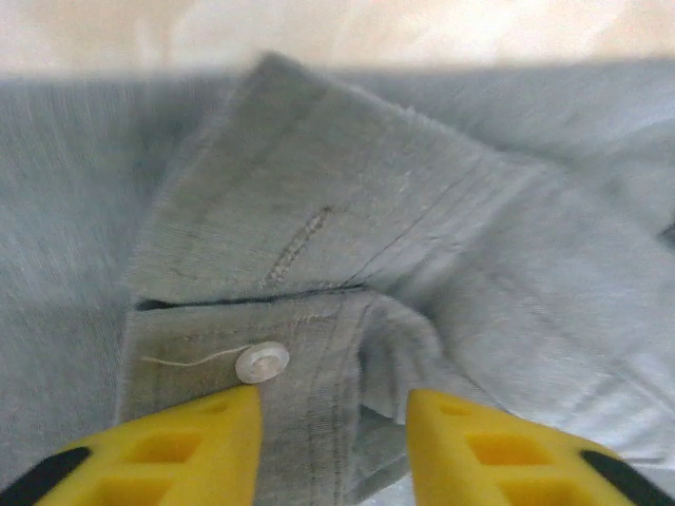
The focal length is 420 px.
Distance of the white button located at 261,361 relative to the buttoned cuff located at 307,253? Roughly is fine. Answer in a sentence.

It comes to 26 mm.

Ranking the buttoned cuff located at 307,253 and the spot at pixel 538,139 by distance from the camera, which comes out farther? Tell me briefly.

Looks like the spot at pixel 538,139.

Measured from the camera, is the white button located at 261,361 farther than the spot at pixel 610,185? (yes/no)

No

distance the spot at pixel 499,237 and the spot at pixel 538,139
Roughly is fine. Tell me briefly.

Estimated: 31 mm.

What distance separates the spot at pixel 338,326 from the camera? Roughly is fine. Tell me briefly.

Around 99 mm.

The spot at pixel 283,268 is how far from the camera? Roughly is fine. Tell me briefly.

Estimated at 89 mm.

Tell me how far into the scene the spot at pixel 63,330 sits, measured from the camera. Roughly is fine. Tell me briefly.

About 98 mm from the camera.

